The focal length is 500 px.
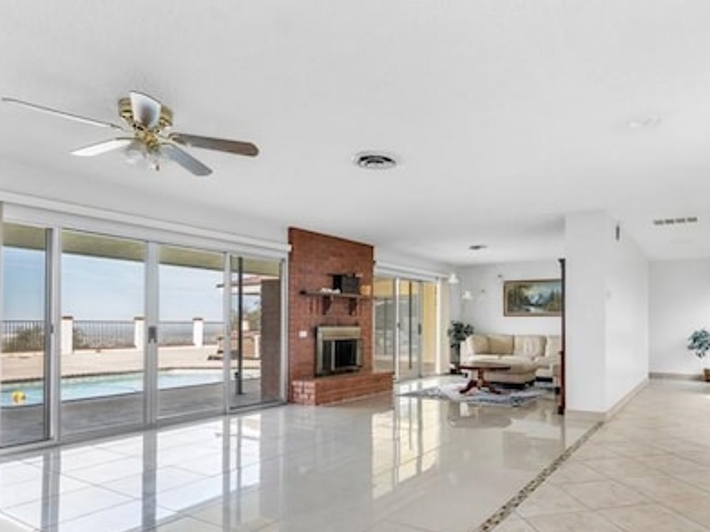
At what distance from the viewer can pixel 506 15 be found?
7.22ft

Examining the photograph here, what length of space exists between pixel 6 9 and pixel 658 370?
34.6 ft

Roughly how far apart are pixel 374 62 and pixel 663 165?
2.80m

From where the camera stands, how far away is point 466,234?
7.54m

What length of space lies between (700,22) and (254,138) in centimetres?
287

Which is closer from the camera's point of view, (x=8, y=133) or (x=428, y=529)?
(x=428, y=529)

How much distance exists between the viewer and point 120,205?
18.7 ft

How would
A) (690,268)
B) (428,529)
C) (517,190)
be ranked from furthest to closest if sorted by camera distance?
(690,268)
(517,190)
(428,529)

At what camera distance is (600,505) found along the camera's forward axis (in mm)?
2869

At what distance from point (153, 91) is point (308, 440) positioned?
10.7 feet

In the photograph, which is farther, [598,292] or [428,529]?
[598,292]

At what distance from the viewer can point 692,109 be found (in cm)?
292

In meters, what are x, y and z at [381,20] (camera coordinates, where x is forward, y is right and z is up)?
(2.33, 0.14, 1.07)

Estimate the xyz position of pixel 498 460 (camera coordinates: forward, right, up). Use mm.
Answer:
(3970, 1216, -1643)

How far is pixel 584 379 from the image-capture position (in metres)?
5.52

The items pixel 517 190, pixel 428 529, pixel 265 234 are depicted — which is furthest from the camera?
pixel 265 234

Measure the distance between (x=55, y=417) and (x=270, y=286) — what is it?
3083 millimetres

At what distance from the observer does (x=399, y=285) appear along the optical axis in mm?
10315

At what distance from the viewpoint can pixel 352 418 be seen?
6004 millimetres

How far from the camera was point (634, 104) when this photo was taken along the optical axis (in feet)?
9.56

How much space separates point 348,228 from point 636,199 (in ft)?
12.8

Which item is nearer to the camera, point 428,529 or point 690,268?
point 428,529

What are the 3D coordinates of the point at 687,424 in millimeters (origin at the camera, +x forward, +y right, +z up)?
(5064, 3788, -1798)
